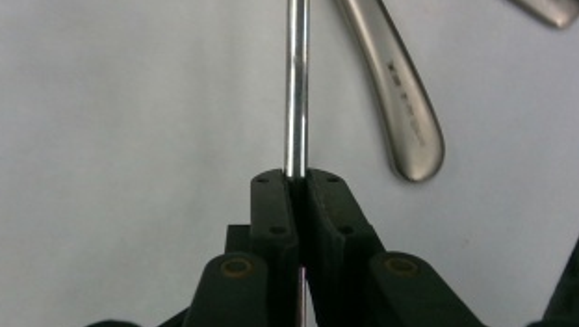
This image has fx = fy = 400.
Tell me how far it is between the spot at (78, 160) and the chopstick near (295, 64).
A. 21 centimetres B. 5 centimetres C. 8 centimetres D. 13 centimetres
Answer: C.
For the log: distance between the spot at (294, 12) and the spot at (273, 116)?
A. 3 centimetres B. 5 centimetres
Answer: B.
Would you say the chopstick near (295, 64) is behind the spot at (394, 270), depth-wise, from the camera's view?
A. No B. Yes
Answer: B.
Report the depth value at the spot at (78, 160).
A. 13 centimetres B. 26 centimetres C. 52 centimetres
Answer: A.
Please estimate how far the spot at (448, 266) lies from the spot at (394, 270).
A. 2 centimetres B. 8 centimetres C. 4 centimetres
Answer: B.
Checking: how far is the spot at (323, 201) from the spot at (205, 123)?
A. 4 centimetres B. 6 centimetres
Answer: B.
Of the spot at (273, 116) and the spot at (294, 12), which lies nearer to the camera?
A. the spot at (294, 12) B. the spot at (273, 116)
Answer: A.
